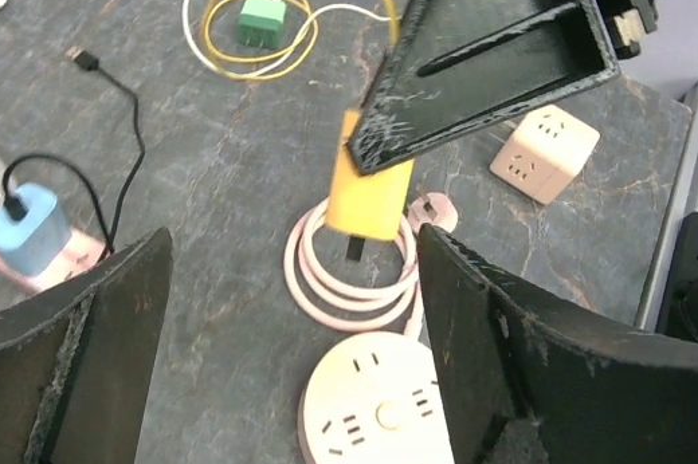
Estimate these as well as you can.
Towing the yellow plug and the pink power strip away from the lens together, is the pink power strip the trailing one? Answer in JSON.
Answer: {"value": "no"}
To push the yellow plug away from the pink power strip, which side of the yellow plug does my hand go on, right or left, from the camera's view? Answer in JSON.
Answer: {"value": "left"}
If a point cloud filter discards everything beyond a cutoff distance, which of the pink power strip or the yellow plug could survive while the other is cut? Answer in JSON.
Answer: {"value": "the yellow plug"}
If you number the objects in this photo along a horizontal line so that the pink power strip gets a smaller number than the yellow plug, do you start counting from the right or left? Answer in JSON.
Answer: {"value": "left"}
